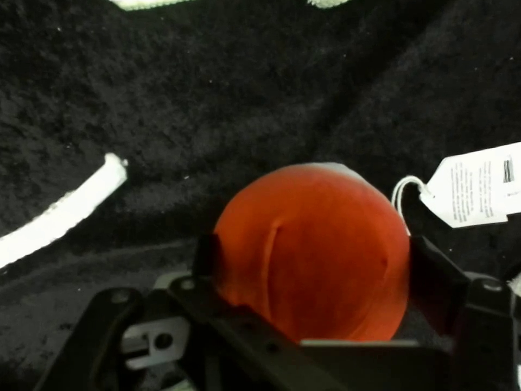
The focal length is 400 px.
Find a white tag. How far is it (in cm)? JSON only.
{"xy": [484, 184], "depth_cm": 18.4}
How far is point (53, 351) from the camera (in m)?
0.21
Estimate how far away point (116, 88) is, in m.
0.19
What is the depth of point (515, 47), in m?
0.17
